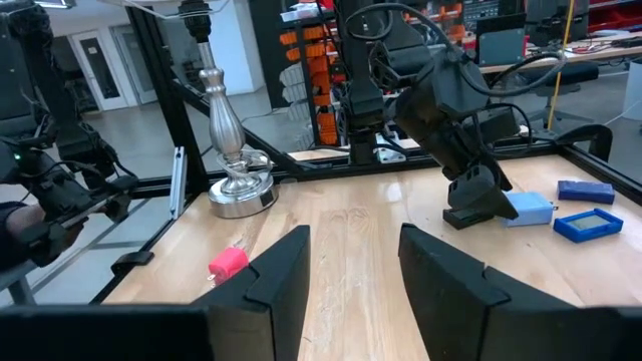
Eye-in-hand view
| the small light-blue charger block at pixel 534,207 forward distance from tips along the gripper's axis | 27 cm. |
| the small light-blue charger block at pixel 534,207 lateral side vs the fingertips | Right. |
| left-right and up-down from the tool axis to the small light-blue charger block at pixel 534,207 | 26 cm to the right; 12 cm down. |
